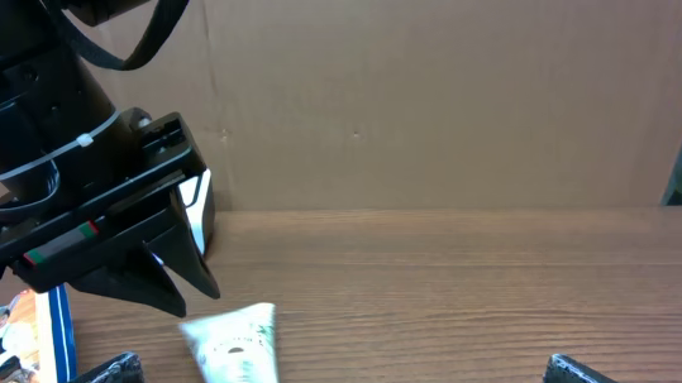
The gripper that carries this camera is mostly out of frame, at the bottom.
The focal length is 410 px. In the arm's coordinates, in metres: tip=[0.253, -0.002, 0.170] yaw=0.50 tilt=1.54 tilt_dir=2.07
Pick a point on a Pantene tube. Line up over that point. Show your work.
Pantene tube: at (230, 336)
Going straight down, the gripper lands: below the picture
Gap right in the picture ~ -0.096 m
Gap up in the picture ~ 0.197 m
Picture right, in the arm's axes = (cos(yaw), sin(yaw)) = (cos(0.50), sin(0.50)) = (0.878, 0.479)
Picture up, in the arm's axes = (-sin(yaw), cos(yaw)) = (-0.479, 0.878)
Move = gap right * picture right + gap up * picture up = -0.096 * (0.878, 0.479) + 0.197 * (-0.479, 0.878) = (-0.179, 0.127) m
Goal = tip + move = (0.253, -0.002) + (-0.179, 0.127) = (0.074, 0.125) m
Distance to move = sqrt((-0.179)**2 + 0.127**2) = 0.219 m
Lined up before the move (within 0.02 m)? 0.219 >= 0.02, so no
